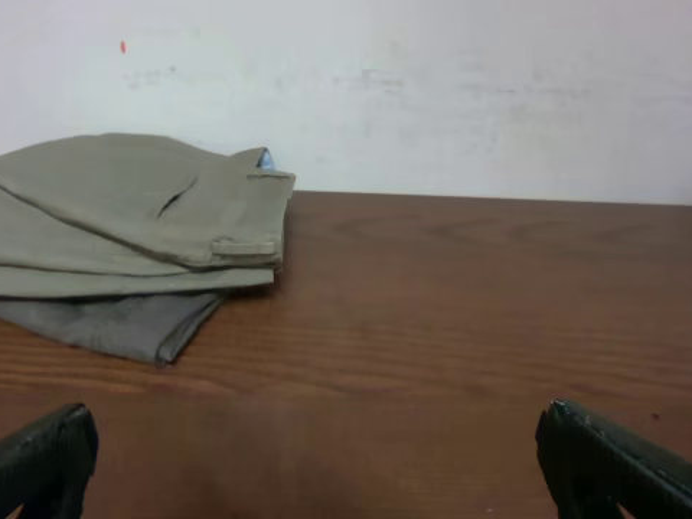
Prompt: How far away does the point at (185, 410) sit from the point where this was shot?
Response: 29.5 cm

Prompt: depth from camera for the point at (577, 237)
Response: 55.7 cm

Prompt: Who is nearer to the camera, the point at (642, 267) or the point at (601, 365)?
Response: the point at (601, 365)

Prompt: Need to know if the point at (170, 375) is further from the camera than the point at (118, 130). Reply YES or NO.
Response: NO

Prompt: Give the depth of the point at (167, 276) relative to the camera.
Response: 35.8 cm

